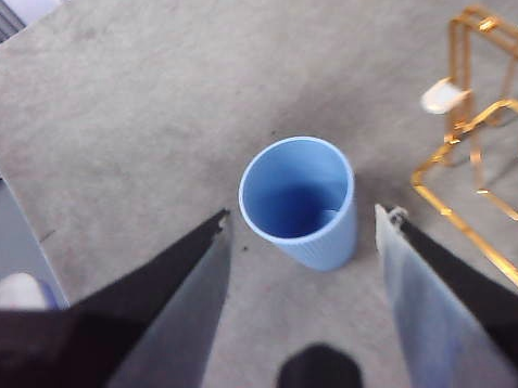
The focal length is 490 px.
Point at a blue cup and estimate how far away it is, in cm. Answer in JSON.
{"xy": [297, 186], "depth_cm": 41.4}
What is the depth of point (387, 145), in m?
0.468
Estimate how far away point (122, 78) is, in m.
0.588
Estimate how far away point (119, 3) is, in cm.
66.6
